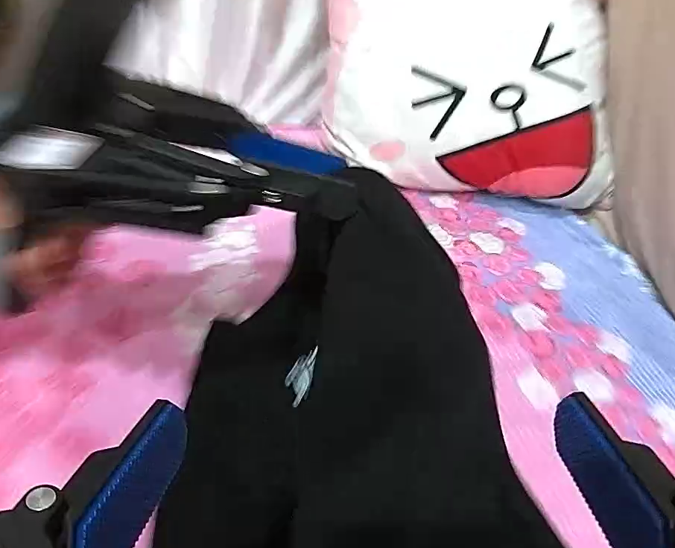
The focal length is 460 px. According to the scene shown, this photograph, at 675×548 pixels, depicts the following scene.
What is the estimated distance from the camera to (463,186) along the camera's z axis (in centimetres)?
48.1

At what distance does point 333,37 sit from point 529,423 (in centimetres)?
48.1

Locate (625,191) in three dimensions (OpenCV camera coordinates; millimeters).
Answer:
(342, -98, 465)

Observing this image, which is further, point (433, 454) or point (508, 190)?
point (508, 190)

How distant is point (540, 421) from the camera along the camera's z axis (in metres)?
0.242

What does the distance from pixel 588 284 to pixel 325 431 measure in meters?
0.282

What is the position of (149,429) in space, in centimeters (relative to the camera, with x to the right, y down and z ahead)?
(-4.2, 3.5, 9.3)

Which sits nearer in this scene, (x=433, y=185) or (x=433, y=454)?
(x=433, y=454)

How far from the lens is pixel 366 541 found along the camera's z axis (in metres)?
0.168

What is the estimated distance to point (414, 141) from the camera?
1.670 ft

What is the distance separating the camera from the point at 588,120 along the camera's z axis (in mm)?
460

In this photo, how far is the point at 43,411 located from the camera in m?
0.196

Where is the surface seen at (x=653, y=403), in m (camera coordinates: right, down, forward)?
(0.220, 0.093, 0.258)

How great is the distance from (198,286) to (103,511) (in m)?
0.230

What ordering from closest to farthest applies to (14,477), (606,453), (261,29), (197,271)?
(606,453) < (14,477) < (197,271) < (261,29)

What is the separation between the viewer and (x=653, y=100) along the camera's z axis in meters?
0.374

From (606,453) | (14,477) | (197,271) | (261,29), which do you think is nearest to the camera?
(606,453)

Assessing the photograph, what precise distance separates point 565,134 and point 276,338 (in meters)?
0.413

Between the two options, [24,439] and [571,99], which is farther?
[571,99]

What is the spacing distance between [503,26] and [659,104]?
0.621ft

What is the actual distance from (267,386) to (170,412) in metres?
0.133

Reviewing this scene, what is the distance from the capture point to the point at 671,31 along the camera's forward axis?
12.53 inches

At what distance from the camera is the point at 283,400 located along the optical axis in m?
0.227
